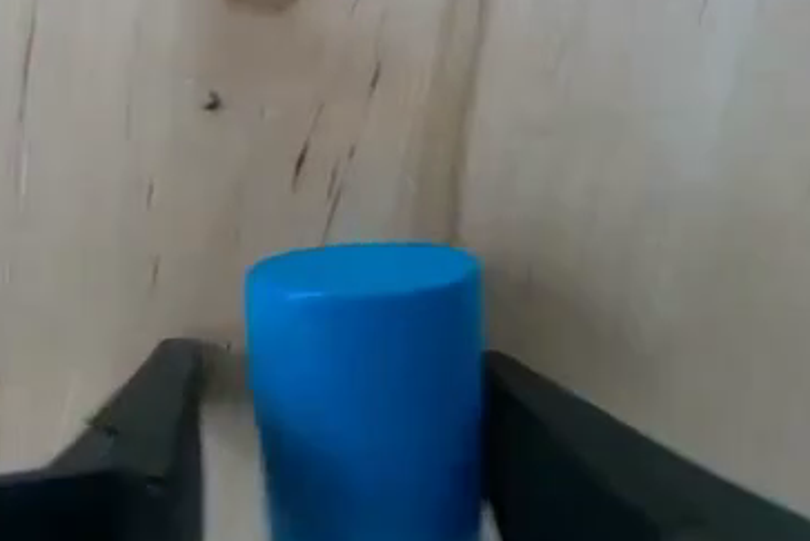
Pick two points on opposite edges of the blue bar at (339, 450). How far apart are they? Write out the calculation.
Actual size ≈ 2.7 cm
Endpoints: (263, 450), (479, 450)
Size in pixels = 479 - 263 = 216 px
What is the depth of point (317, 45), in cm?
10.6
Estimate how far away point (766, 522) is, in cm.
6.1
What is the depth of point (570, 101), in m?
0.107
